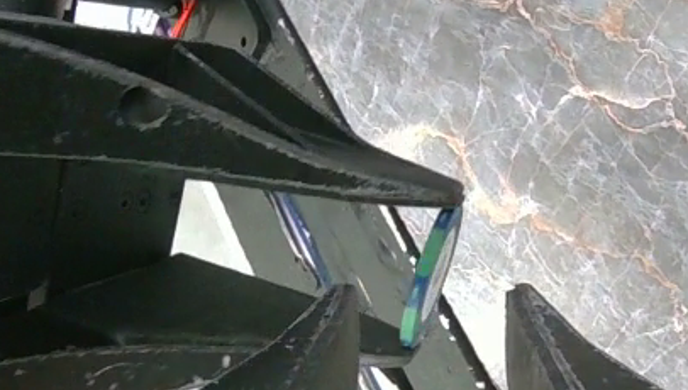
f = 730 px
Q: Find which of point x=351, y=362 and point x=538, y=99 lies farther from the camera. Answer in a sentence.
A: In this photo, of point x=351, y=362 and point x=538, y=99, the more distant one is point x=538, y=99.
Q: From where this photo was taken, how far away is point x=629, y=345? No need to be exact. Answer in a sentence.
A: The camera is separated from point x=629, y=345 by 10 inches.
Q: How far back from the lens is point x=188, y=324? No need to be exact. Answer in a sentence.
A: Point x=188, y=324 has a depth from the camera of 7 inches.
